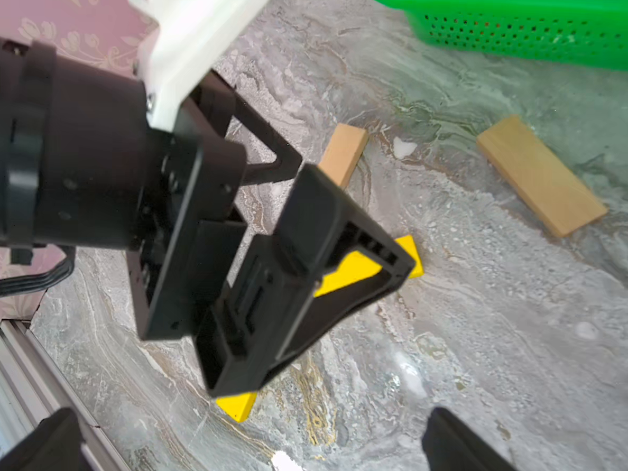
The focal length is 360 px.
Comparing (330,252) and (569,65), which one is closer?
(330,252)

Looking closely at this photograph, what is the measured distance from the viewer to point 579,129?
0.302 meters

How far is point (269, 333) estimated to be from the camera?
98 millimetres

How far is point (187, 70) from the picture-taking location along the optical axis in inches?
3.70

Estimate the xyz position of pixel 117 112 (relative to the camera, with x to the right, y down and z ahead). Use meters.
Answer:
(-0.058, -0.034, 0.096)

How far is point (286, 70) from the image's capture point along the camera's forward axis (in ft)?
1.332

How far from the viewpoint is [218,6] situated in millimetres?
88

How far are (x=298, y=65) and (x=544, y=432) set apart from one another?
366 millimetres

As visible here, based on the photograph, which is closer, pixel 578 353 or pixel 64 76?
pixel 64 76

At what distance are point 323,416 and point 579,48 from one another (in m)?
0.314

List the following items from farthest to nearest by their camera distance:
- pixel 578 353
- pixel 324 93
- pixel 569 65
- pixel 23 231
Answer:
1. pixel 324 93
2. pixel 569 65
3. pixel 578 353
4. pixel 23 231

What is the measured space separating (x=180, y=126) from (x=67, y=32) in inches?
19.18

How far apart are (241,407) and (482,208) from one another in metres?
0.254

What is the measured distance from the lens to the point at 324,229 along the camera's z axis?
9.2 cm

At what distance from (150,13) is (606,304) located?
1.015ft

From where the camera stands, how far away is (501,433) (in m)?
0.272

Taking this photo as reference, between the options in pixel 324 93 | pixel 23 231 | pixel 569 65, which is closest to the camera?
pixel 23 231

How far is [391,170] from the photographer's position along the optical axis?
33.9 cm

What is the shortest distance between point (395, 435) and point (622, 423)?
13.3cm

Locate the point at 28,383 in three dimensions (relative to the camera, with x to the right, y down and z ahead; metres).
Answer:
(-0.393, 0.191, 0.430)

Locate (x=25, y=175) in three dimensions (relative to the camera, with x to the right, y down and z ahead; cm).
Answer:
(-7.6, -1.5, 8.1)

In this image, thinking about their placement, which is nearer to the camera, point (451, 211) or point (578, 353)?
point (578, 353)

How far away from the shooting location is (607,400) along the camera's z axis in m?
0.262
